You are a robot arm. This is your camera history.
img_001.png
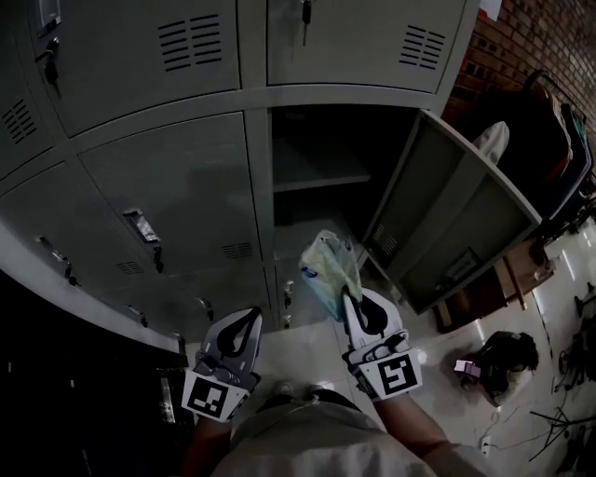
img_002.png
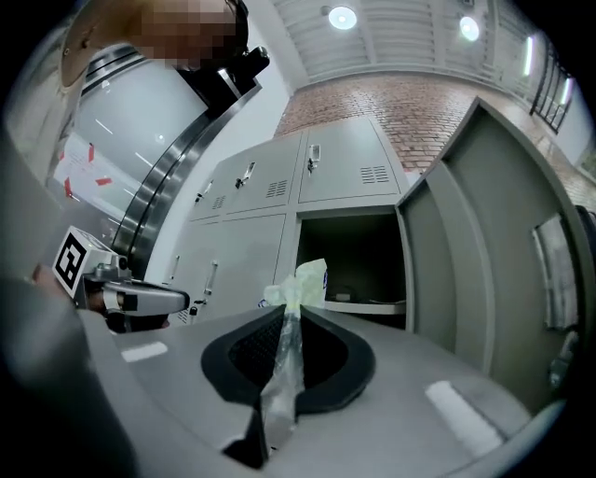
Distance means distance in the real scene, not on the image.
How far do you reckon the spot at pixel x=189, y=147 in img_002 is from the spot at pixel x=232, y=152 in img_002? 322 mm
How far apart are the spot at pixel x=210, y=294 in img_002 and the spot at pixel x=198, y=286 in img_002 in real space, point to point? 71 mm
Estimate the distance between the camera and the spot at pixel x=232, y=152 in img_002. 909 mm
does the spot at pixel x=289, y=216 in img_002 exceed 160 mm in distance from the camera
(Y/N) Y
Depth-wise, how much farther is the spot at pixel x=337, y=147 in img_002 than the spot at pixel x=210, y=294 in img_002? 59 mm
